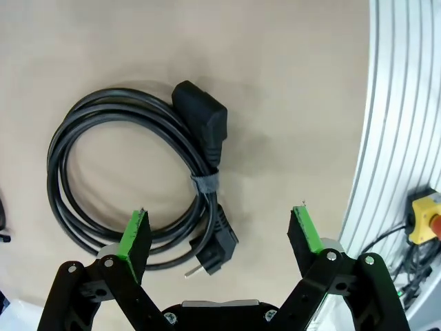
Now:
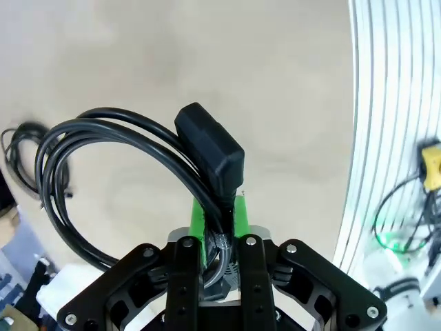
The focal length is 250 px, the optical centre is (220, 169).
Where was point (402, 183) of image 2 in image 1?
[385, 234]
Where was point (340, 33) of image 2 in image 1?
[352, 74]
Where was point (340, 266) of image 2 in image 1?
hidden
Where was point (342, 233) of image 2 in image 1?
hidden
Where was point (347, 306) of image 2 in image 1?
on the gripper
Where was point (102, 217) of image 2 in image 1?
[42, 264]
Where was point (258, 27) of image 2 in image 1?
[235, 56]
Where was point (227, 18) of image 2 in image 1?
[189, 38]
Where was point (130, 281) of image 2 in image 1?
on the gripper
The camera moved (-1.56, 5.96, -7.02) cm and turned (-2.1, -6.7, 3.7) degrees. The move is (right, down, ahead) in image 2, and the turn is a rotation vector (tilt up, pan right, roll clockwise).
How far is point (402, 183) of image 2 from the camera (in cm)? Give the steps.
In image 1: (385, 234)
Lens distortion: too large to triangulate
Depth by eye ≈ 43.9 cm
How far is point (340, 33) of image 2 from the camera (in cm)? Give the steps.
In image 1: (352, 74)
Lens distortion: too large to triangulate
Depth by eye ≈ 21.3 cm
